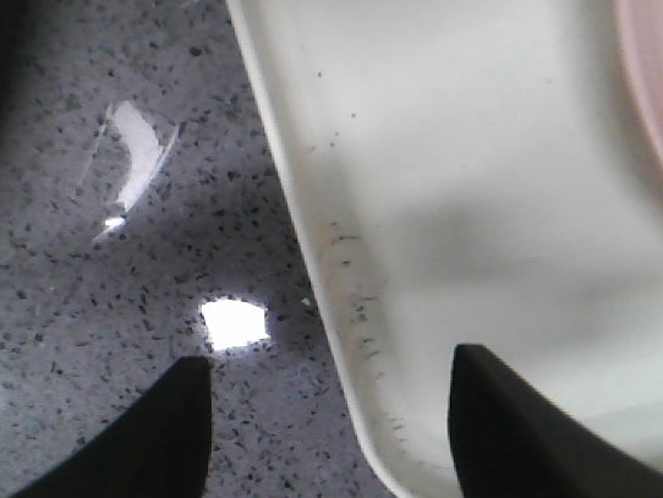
Operator: Find the distance between the spot at column 18, row 262 and the camera. Give it in cm. Just the number.
Robot: 17.8
Operator: Is the separation between the spot at column 193, row 480 and the camera under 20 cm?
Robot: Yes.
Operator: What's the depth of the spot at column 641, row 289 in this frame in cm? Just the number.
Robot: 16.1
